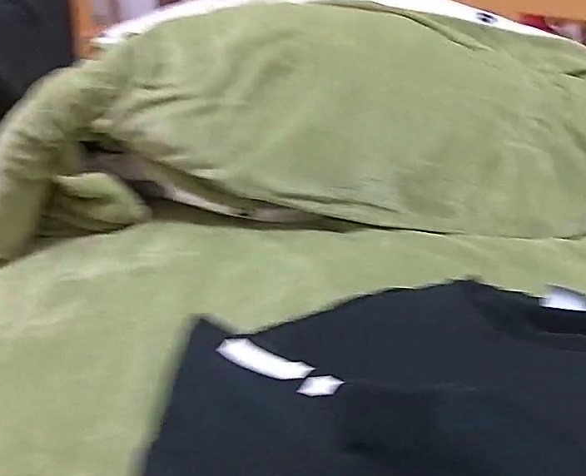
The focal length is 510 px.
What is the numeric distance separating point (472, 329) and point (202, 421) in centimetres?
21.3

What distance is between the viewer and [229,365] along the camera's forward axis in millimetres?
370

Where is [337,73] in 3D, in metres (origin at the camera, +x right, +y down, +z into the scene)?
(0.046, -0.201, 0.599)

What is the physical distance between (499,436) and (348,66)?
0.48 meters

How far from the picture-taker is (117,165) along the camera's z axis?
2.214 feet

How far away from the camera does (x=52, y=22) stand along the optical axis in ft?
2.70

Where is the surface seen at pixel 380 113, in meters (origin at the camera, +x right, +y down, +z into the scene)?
(0.095, -0.146, 0.575)

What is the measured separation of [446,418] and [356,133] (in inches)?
14.83

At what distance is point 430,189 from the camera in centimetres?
54.0

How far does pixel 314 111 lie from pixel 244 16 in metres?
0.19

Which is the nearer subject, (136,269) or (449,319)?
(449,319)

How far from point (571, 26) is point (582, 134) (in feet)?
4.34

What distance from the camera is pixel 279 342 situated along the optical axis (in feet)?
1.31

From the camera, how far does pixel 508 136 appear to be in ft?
1.81

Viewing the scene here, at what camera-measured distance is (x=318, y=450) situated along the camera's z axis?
290 mm

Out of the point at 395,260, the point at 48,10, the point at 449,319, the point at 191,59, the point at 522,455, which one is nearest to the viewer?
the point at 522,455

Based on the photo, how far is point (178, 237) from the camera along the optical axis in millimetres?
616

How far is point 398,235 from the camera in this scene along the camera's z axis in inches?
21.09

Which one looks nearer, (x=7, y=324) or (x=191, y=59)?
(x=7, y=324)

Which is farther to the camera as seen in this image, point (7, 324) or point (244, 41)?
point (244, 41)

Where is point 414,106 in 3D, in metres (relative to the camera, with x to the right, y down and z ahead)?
(0.134, -0.157, 0.577)

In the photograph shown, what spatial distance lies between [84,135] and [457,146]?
46.3cm

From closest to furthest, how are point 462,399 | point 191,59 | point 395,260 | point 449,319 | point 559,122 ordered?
1. point 462,399
2. point 449,319
3. point 395,260
4. point 559,122
5. point 191,59
